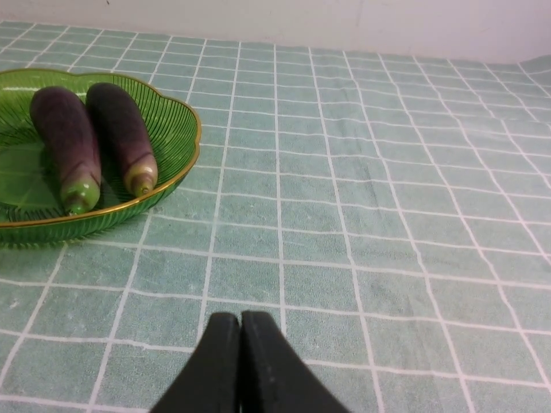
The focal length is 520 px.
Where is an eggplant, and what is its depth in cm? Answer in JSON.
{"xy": [60, 119], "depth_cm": 41.5}
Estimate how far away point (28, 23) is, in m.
0.754
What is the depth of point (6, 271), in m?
0.330
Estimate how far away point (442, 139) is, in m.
0.529
